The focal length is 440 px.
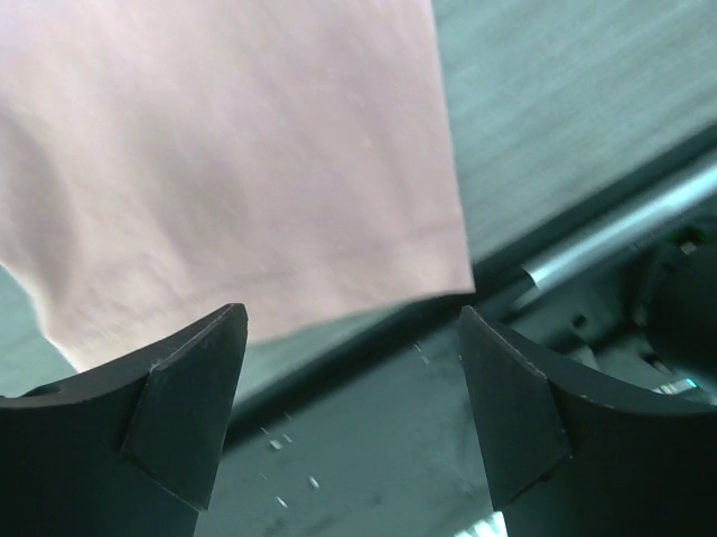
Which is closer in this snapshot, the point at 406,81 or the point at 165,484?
the point at 165,484

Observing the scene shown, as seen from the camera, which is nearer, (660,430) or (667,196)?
(660,430)

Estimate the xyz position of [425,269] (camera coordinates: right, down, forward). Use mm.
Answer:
(27, 0, 179)

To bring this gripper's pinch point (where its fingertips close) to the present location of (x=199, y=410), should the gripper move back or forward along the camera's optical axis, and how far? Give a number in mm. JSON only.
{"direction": "back", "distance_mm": 39}

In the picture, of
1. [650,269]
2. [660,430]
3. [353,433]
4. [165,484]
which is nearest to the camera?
[660,430]

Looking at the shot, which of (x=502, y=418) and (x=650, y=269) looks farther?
(x=650, y=269)

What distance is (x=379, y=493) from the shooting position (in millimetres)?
209

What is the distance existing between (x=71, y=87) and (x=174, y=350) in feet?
0.364

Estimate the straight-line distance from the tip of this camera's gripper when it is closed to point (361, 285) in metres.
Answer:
0.033

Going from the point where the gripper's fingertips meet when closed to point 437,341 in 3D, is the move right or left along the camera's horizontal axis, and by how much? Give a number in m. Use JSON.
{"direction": "right", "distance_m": 0.036}

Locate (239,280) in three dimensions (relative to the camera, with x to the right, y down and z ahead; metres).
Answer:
(-0.049, 0.005, 0.176)

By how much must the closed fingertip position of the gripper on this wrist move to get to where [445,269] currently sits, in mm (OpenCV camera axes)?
(38, -18, 31)

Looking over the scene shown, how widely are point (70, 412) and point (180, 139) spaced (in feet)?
0.399

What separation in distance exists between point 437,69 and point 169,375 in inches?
5.37

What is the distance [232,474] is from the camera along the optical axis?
200 mm

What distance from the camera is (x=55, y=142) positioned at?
0.156 m

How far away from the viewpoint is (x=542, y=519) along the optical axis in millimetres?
87

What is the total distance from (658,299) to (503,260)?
0.061 metres

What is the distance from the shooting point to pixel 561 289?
0.186 m

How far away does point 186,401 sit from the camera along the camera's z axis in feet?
0.332

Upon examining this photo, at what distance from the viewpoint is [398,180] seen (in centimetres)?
17.1

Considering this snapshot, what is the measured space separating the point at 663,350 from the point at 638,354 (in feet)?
0.061

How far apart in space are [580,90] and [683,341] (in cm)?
10.2

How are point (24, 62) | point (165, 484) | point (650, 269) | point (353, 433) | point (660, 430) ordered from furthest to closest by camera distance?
point (353, 433) > point (650, 269) > point (24, 62) > point (165, 484) > point (660, 430)

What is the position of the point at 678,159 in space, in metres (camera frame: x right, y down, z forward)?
(0.131, -0.045, 0.179)

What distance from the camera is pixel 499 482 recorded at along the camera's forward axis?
114mm

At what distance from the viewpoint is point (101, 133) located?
6.17 inches
